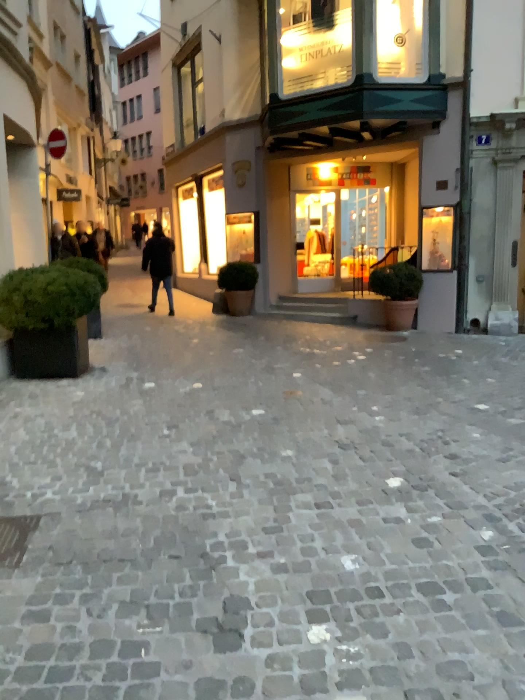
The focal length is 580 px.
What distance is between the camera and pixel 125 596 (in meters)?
2.20

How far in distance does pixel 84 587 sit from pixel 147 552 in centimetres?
33

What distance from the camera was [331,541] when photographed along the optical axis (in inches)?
103

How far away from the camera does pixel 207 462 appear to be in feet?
11.7

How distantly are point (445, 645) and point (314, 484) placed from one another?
4.53 ft

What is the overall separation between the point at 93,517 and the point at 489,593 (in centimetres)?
181

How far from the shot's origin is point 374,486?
3.20 metres

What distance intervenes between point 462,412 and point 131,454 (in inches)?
100

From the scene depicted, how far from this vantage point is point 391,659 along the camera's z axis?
187 cm

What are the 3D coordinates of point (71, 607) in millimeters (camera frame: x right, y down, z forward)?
(-698, 971, 2139)

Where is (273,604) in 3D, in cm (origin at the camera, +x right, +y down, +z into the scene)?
(4, 97, 216)

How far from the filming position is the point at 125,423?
428cm

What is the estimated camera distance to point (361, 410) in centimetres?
466

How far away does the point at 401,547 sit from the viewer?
2.55m

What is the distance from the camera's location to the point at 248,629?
202cm

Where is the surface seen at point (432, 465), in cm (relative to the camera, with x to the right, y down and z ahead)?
(103, 74, 351)
